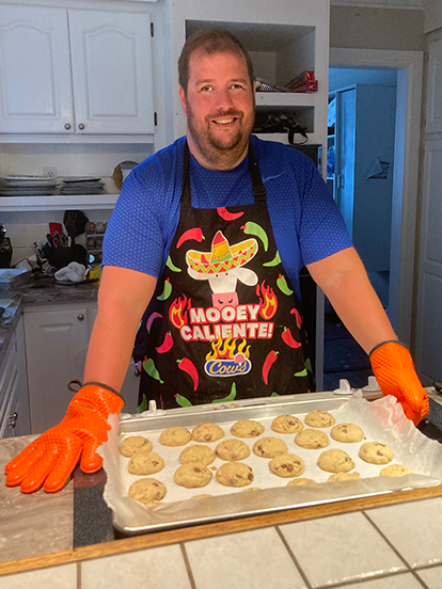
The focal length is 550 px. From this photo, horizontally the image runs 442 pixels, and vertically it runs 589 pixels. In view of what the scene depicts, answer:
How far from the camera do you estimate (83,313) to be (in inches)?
108

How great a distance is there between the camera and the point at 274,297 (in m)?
1.57

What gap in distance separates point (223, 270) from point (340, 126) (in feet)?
14.1

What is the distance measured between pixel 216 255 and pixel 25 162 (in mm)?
2030

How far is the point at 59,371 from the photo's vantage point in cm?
277

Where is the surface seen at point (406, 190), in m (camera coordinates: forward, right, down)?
(3.65, 1.24, -0.70)

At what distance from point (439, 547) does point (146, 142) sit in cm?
268

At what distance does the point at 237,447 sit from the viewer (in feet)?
3.52

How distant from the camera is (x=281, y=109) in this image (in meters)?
2.89

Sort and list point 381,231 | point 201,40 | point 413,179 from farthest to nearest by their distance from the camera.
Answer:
point 381,231, point 413,179, point 201,40

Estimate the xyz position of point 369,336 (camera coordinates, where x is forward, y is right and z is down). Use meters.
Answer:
(1.36, 0.37, 0.10)

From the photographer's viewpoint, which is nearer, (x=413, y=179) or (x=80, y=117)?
(x=80, y=117)

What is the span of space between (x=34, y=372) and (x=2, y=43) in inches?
64.0

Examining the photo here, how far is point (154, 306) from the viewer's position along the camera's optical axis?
5.23 feet

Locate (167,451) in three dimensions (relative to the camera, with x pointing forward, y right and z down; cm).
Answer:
(109, -11, 31)

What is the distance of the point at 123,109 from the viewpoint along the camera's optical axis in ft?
9.41

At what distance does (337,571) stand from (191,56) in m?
1.32

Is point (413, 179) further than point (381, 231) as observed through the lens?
No

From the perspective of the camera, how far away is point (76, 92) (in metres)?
2.79

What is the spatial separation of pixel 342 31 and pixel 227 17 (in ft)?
3.56

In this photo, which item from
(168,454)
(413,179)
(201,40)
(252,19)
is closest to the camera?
(168,454)

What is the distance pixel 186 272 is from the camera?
153 centimetres

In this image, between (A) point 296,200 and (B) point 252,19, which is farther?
(B) point 252,19
